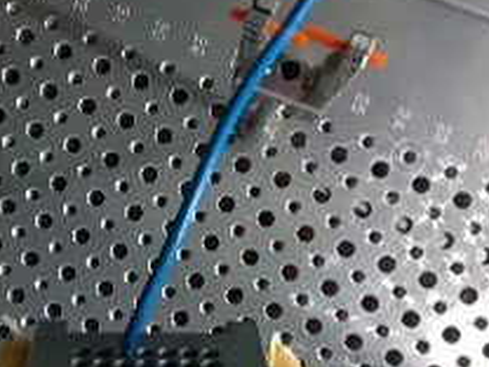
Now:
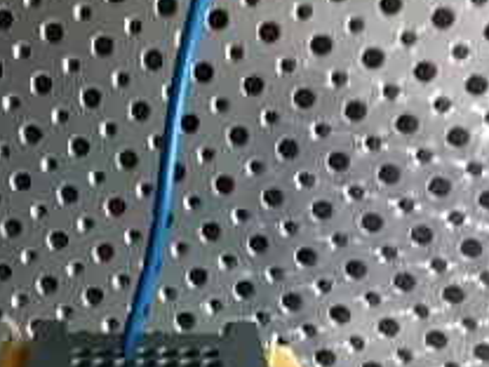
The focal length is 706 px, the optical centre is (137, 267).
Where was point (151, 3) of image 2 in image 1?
[169, 317]
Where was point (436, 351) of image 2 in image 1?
out of view
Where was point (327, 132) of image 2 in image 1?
out of view
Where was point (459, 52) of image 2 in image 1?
out of view
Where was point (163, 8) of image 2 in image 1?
[178, 319]
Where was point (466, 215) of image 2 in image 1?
out of view
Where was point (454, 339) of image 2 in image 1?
out of view
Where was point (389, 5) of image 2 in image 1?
[351, 343]
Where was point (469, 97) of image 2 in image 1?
out of view
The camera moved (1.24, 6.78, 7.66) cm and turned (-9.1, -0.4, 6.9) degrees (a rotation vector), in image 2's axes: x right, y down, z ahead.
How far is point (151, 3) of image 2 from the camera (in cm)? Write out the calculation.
Match in image 1: (169, 317)
Lens distortion: small
With the camera's turn undone = (169, 317) rotated by (9.1, 0.4, -6.9) degrees = (173, 200)
Disparity in y = 200 - 3 = 197 px
Pixels from centre = 200 - 267 = -67 px
Depth = (focal length * move down - pixels from centre * move ahead) / disparity = (706 * 6.78 - (-67) * 7.66) / 197 = (4786.68 - (-513.22)) / 197 = 5299.9 / 197 = 26.9 cm
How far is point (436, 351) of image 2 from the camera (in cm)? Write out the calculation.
Match in image 1: out of view, so can't triangulate
Depth by eye ~ 29.3 cm
